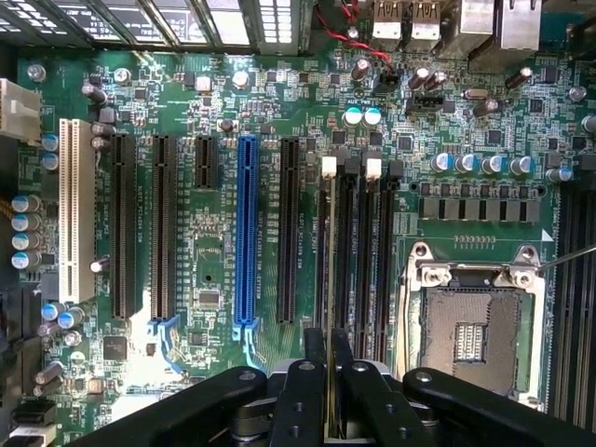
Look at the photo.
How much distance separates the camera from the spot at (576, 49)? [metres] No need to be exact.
About 0.18 metres.
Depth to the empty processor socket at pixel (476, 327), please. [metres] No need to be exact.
0.19 metres.
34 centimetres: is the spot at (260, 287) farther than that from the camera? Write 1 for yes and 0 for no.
0
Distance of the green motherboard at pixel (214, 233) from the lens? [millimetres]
It's roughly 185 millimetres from the lens.
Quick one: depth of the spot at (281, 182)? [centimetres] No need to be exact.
It's roughly 18 centimetres from the lens.
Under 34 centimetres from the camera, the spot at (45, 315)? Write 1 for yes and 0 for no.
1
